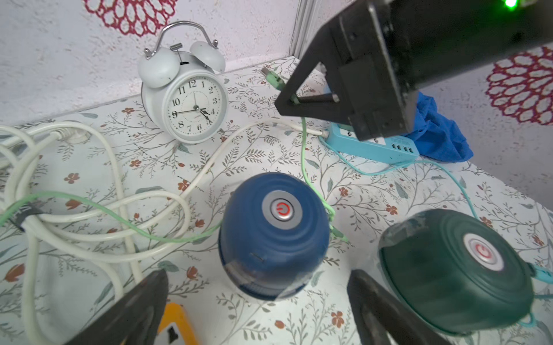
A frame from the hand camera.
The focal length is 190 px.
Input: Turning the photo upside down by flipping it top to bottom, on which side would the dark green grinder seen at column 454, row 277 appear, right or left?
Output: Right.
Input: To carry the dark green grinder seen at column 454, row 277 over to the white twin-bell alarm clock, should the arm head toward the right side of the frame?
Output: No.
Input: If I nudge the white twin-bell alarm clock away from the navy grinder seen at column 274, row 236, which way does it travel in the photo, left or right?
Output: Left.
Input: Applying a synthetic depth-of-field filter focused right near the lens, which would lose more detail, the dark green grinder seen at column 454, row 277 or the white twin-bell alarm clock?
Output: The white twin-bell alarm clock.
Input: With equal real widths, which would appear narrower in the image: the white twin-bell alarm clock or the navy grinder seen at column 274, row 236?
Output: The white twin-bell alarm clock.
